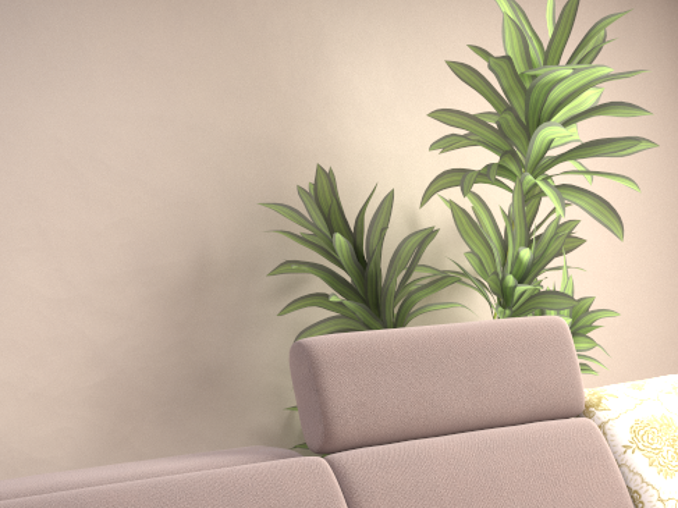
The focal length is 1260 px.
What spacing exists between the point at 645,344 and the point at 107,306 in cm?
206

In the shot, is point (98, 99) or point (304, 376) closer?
point (304, 376)

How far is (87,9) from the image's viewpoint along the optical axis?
11.6 ft

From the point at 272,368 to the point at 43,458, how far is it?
751 millimetres

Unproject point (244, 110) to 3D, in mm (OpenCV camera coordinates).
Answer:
(-275, -403, 3783)

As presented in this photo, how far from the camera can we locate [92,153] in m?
3.52

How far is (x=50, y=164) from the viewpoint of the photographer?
346 cm

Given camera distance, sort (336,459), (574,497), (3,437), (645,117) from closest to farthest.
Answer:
1. (336,459)
2. (574,497)
3. (3,437)
4. (645,117)

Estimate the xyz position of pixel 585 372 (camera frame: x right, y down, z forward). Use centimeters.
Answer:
(72, 34, 368)

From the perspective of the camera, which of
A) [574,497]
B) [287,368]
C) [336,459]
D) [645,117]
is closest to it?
[336,459]

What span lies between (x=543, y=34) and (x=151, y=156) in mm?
1505

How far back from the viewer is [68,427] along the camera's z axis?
3.42m

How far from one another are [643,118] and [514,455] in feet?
6.72

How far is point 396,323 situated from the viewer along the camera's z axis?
3.52 meters

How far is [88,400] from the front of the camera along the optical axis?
3460mm

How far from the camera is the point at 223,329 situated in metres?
3.70

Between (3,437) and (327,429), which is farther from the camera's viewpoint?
(3,437)

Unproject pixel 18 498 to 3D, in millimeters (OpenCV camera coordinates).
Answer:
(-616, 466, 2374)

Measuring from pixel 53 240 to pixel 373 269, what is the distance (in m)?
0.87

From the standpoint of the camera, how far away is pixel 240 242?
374cm

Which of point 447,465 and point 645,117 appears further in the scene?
point 645,117

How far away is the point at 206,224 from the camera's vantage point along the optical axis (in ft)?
12.1

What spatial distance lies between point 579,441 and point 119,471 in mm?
1139
